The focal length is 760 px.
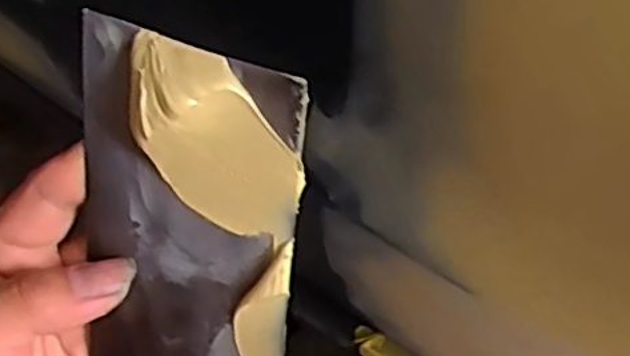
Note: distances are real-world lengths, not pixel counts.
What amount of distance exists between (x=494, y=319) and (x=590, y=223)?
12.4 centimetres

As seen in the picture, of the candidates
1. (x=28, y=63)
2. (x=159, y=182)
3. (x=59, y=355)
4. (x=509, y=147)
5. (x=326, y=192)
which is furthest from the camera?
(x=28, y=63)

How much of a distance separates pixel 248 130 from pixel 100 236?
71 mm

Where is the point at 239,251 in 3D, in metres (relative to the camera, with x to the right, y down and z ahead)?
(-0.025, 0.024, 0.253)

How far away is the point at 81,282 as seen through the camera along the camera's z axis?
0.836 ft

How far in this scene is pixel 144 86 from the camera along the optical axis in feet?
0.766

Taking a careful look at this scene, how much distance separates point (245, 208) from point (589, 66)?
0.999ft

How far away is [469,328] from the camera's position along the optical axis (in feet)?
1.459

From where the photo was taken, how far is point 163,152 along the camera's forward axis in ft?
0.799

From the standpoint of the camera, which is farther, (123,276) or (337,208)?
(337,208)

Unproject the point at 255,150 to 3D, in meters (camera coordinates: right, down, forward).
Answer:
(-0.018, -0.009, 0.236)

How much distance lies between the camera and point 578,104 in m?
0.484

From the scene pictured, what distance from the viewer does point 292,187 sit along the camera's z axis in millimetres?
238

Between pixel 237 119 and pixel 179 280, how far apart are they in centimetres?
6.4

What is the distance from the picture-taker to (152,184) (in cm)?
25.4

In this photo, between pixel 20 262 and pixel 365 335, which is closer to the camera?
pixel 20 262

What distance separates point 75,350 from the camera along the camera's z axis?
0.285 meters

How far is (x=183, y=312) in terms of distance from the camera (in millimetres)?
267

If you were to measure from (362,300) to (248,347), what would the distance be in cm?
22.9

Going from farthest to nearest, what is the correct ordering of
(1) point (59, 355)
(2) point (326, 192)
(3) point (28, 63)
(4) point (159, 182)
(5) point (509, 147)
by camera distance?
(3) point (28, 63), (5) point (509, 147), (2) point (326, 192), (1) point (59, 355), (4) point (159, 182)

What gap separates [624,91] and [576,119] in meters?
0.035

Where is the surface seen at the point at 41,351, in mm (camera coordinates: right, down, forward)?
(-97, 62, 282)

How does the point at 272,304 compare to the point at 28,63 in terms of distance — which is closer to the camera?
the point at 272,304
